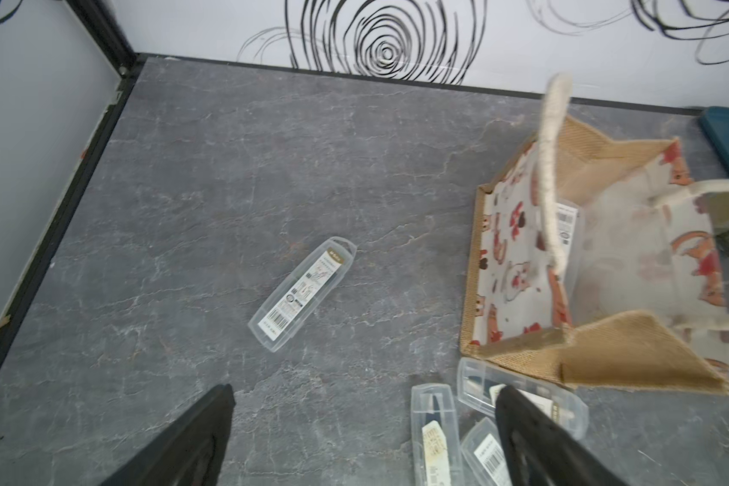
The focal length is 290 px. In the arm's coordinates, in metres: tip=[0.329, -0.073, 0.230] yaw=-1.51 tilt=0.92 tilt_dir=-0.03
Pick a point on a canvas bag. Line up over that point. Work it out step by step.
Canvas bag: pixel (605, 338)
Going straight down, the gripper lands at: (339, 384)
Gap right in the image ≈ 0.222 m
Gap up in the image ≈ 0.033 m
Image right, in the arm's axes = (cos(yaw), sin(yaw)) = (cos(-1.51), sin(-1.51)) = (0.061, -0.998)
Image up, in the arm's axes = (-sin(yaw), cos(yaw)) = (0.998, 0.061)
Move = gap right · image right + gap up · image up = 0.222 · (0.061, -0.998) + 0.033 · (0.998, 0.061) = (0.046, -0.220) m
Target = tip + move = (0.329, -0.073) + (0.046, -0.220) = (0.375, -0.293) m
Distance to move = √(0.046² + (-0.220)²) = 0.225 m
Lined up to begin with (within 0.02 m)? 0.225 ≥ 0.02, so no
